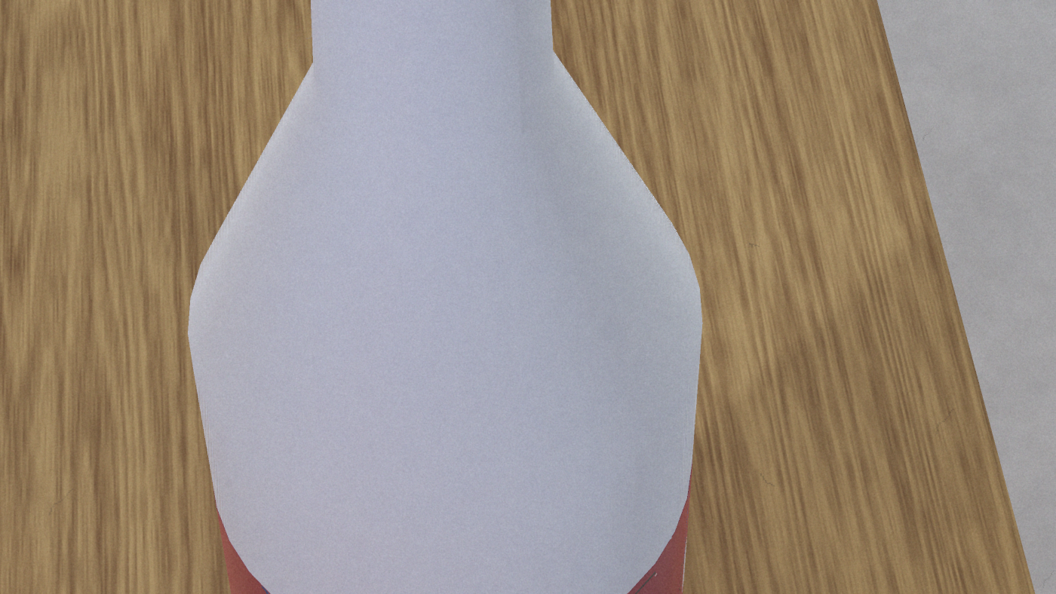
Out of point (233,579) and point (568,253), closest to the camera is point (568,253).
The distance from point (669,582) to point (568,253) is 8.3 centimetres.
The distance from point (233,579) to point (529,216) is 10.2 centimetres.
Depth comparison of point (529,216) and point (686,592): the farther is point (686,592).
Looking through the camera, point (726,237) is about 64.5 centimetres away.
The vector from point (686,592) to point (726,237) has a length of 10.2 centimetres.
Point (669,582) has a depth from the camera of 42.2 centimetres.
